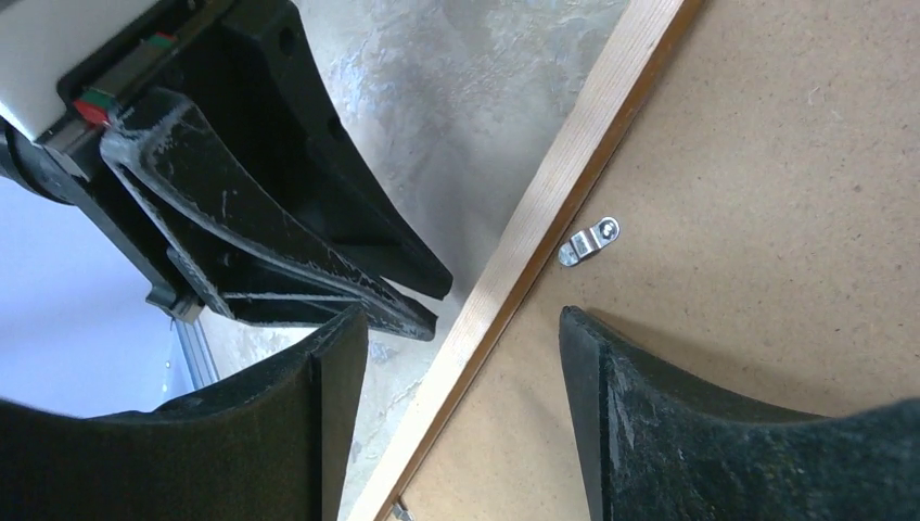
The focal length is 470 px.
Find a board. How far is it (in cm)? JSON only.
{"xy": [755, 276], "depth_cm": 12.2}
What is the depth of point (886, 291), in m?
0.10
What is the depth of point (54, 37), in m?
0.10
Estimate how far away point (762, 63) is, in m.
0.12
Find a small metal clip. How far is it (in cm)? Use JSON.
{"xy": [586, 243], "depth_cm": 15.4}
